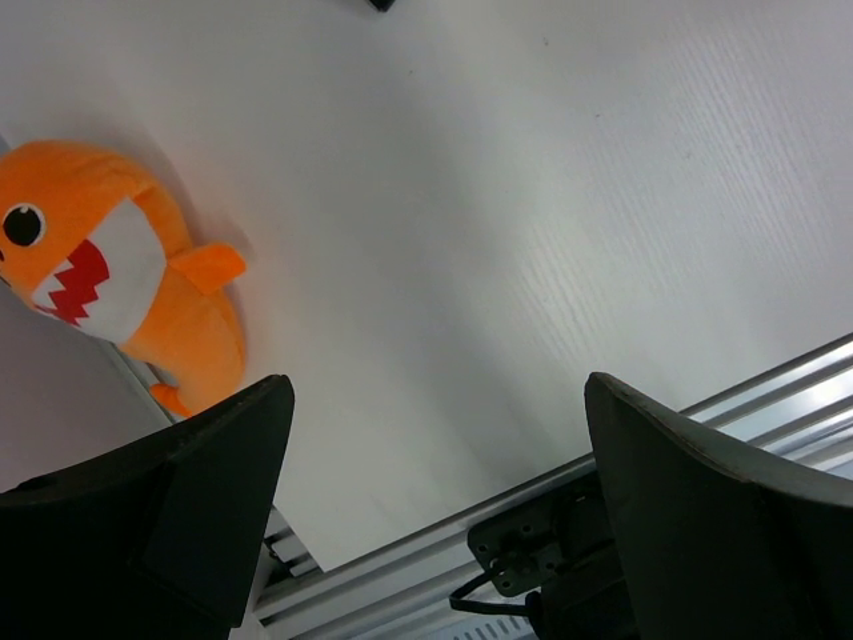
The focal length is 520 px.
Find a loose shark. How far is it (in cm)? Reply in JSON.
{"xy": [120, 288], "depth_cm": 29.5}
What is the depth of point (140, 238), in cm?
30.1
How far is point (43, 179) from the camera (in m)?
0.279
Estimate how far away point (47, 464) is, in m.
0.363
